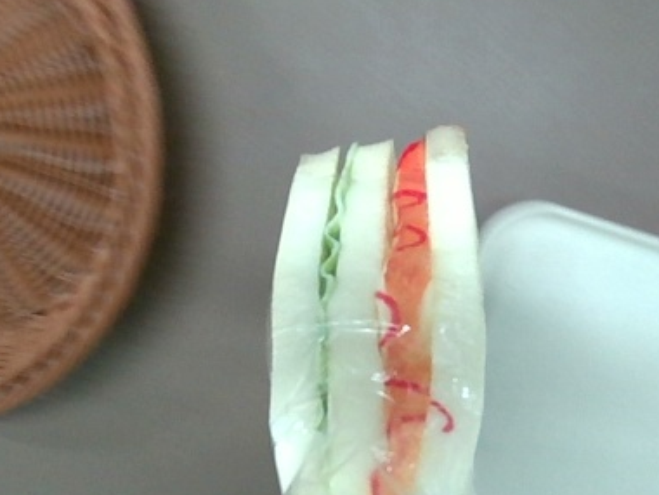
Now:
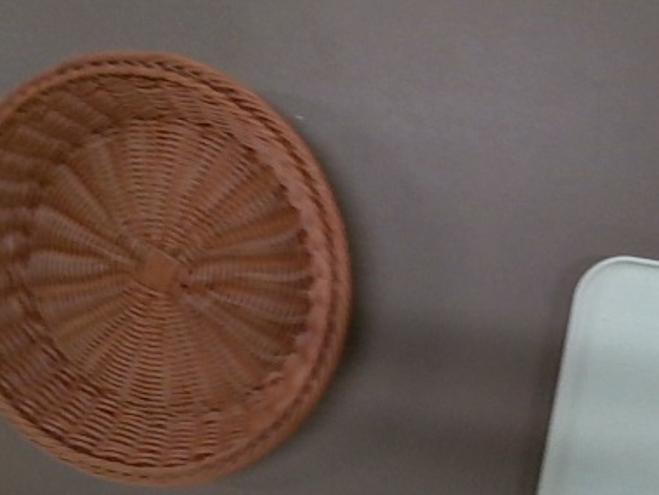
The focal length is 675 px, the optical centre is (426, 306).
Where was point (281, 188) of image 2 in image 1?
[95, 41]
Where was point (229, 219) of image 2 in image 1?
[17, 73]
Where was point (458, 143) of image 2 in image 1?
[347, 16]
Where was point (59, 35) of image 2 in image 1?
out of view
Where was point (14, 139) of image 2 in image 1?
out of view
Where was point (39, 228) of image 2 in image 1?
out of view
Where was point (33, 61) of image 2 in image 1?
out of view
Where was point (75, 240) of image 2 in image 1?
out of view
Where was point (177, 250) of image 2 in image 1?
out of view
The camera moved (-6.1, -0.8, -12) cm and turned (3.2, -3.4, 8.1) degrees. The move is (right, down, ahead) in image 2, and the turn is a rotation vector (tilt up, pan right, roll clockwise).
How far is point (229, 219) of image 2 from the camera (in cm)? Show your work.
In image 1: (17, 73)
Lens distortion: small
Without the rotation = (17, 73) rotated by (-3.2, 3.4, -8.1) degrees = (51, 175)
Shift in x = 51 - 229 = -178 px
Pixels from centre = 51 - 426 = -375 px
Depth = (focal length * move right - pixels from centre * move ahead) / shift = (675 * (-6.1) - (-375) * (-12)) / (-178) = (-4117.5 - 4500) / (-178) = -8617.5 / (-178) = 48.4 cm
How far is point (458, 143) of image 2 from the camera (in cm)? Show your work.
In image 1: (347, 16)
Lens distortion: small
Without the rotation = (347, 16) rotated by (-3.2, 3.4, -8.1) degrees = (352, 72)
Shift in x = 352 - 458 = -106 px
Pixels from centre = 352 - 426 = -74 px
Depth = (focal length * move right - pixels from centre * move ahead) / shift = (675 * (-6.1) - (-74) * (-12)) / (-106) = (-4117.5 - 888) / (-106) = -5005.5 / (-106) = 47.2 cm
